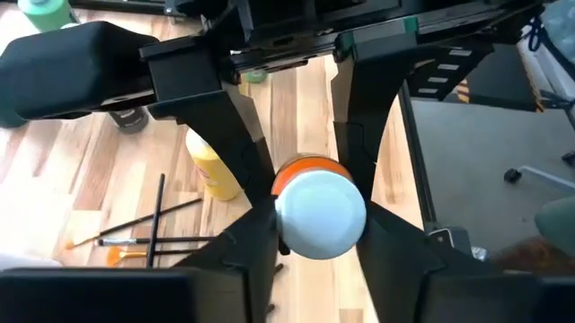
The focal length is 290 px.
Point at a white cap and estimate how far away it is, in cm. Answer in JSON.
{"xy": [320, 205], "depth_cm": 8.9}
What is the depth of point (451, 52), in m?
0.615
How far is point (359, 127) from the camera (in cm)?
11.1
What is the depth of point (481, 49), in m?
0.604
